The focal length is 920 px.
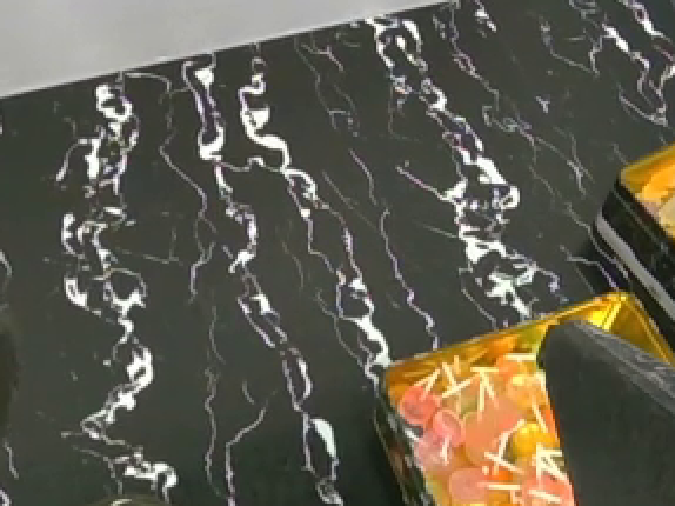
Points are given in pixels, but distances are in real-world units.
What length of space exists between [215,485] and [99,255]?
0.605 ft

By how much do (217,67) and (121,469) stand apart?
33.5 centimetres

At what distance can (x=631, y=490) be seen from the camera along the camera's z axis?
110mm

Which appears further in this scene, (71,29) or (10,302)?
(71,29)

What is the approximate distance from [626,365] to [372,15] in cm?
68.5

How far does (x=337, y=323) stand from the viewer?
2.007 feet

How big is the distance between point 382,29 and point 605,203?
24.4 cm

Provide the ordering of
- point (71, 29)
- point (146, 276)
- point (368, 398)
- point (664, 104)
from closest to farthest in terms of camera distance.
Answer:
point (368, 398) < point (146, 276) < point (71, 29) < point (664, 104)

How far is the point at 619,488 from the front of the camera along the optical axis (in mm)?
113

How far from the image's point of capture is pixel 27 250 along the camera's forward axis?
63.2 cm

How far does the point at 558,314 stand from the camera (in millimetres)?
567

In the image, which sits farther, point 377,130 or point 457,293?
point 377,130

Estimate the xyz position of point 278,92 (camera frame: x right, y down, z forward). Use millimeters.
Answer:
(-47, -127, 721)

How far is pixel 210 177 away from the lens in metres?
0.67

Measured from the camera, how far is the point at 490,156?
0.69 meters

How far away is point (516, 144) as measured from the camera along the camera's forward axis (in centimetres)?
70.2

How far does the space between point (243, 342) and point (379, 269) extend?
108mm

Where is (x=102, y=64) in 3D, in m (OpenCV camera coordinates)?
(-0.188, -0.151, 0.719)

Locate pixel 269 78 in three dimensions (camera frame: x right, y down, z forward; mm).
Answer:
(-55, -140, 728)

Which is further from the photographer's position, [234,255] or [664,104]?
[664,104]

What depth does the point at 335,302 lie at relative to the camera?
0.62m

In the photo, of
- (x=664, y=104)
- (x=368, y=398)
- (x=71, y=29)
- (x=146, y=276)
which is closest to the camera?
(x=368, y=398)

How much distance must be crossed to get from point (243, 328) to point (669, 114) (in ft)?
1.24
